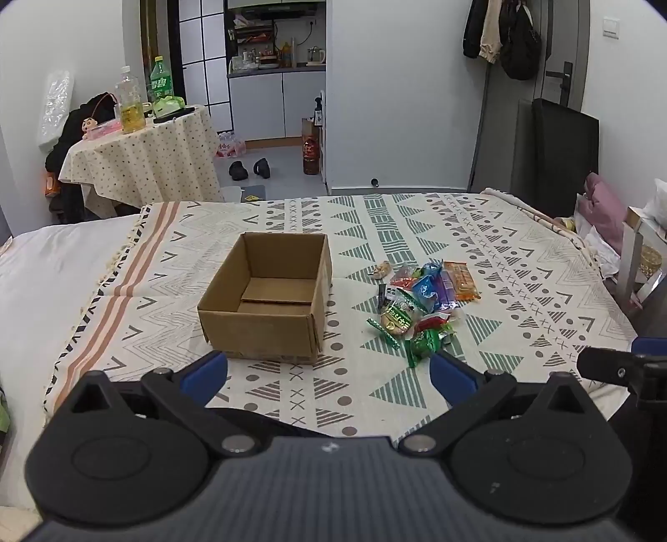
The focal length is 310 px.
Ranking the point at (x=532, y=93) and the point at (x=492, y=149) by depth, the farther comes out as the point at (x=492, y=149).
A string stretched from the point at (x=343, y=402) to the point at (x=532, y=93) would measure 157.4cm.
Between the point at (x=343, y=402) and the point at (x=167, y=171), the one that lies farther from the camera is the point at (x=167, y=171).
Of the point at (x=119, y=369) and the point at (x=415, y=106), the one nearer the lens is the point at (x=119, y=369).
